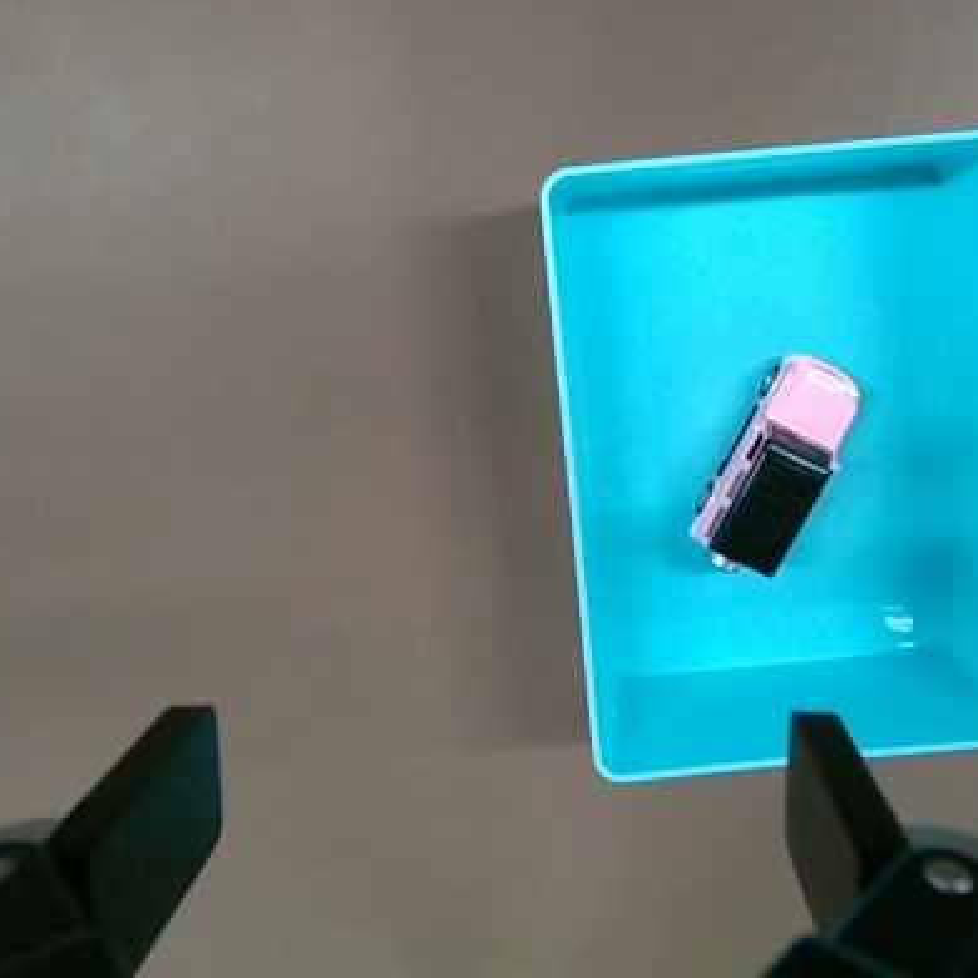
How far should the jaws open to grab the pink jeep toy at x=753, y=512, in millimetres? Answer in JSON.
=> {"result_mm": 54}
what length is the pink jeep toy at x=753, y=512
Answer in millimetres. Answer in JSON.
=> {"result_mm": 133}
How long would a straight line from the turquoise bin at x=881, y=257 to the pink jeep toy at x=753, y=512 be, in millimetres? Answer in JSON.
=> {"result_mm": 171}
